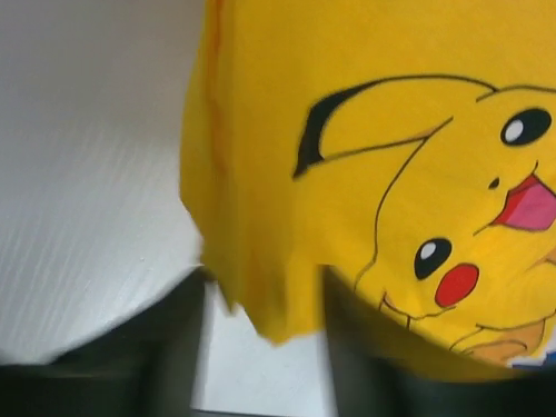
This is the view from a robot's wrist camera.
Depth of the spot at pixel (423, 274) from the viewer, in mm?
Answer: approximately 269 mm
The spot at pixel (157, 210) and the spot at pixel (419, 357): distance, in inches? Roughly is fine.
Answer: approximately 6 in
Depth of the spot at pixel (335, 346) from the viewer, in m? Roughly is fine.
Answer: approximately 0.10 m
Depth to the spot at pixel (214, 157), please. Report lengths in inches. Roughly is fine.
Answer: approximately 6 in
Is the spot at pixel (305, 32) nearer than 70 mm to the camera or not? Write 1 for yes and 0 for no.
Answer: 0
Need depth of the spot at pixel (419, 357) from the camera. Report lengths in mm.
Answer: approximately 73 mm
